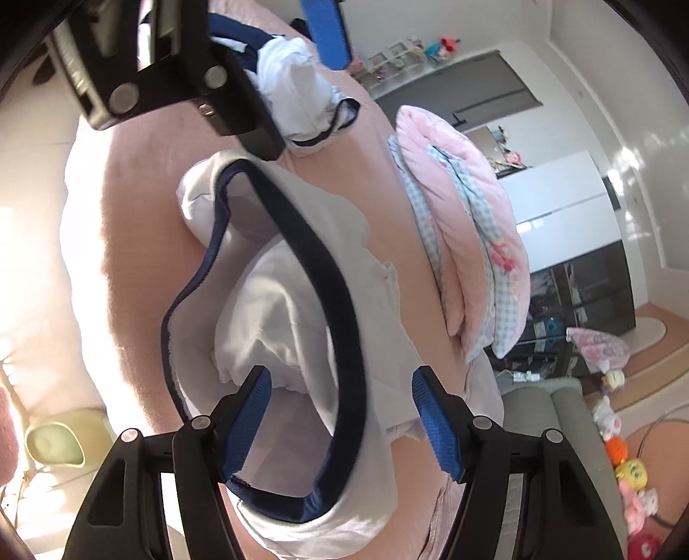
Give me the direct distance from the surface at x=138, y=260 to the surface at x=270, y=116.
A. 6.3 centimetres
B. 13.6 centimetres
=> B.
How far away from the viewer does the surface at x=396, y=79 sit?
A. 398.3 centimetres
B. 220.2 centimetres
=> B.
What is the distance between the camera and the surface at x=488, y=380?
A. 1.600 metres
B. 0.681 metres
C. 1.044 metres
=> C.
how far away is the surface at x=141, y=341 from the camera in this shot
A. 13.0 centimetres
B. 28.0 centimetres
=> A.
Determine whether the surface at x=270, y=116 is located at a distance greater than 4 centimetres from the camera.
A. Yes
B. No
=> A.
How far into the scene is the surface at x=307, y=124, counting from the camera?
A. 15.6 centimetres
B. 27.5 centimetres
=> B.
